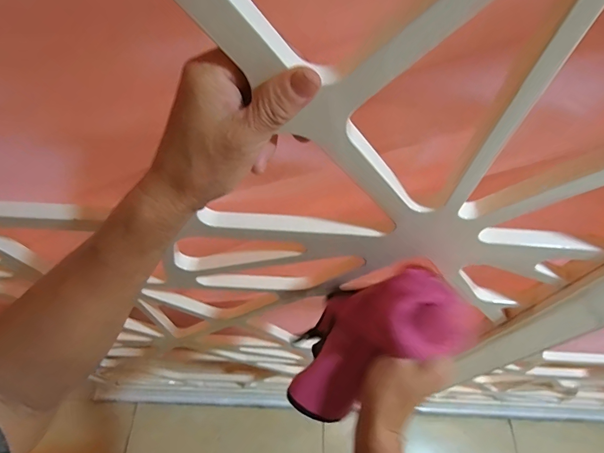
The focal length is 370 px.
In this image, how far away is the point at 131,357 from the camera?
803 mm

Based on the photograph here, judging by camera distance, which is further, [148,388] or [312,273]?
[148,388]

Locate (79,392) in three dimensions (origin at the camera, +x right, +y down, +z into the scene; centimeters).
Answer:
(-61.1, 45.5, 101.3)

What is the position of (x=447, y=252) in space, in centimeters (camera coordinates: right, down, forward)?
(13.3, 2.4, 33.8)

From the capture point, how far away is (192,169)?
0.649 feet

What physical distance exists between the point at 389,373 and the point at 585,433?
123.5 centimetres

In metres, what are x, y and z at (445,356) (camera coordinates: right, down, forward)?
(0.115, 0.104, 0.295)

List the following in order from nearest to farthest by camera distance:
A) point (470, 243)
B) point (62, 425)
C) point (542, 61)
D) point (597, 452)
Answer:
point (542, 61), point (470, 243), point (62, 425), point (597, 452)

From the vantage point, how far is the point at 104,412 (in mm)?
1017

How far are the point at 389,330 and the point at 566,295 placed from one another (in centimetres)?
22.5

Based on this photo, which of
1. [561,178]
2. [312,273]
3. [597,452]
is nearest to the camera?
[561,178]

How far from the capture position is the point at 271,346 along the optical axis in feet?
2.244

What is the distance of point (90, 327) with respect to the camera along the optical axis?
0.248 meters

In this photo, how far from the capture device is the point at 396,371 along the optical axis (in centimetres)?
29.6

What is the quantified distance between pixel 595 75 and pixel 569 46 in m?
0.065

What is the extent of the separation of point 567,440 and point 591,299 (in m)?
1.075

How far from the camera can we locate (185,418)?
1064 millimetres

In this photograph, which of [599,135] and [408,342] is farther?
[408,342]

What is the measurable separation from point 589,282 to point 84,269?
16.90 inches

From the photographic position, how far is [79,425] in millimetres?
980

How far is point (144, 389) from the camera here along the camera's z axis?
1.046 metres

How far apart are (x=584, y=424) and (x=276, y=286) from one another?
1.242m

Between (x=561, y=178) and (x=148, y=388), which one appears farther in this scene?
(x=148, y=388)
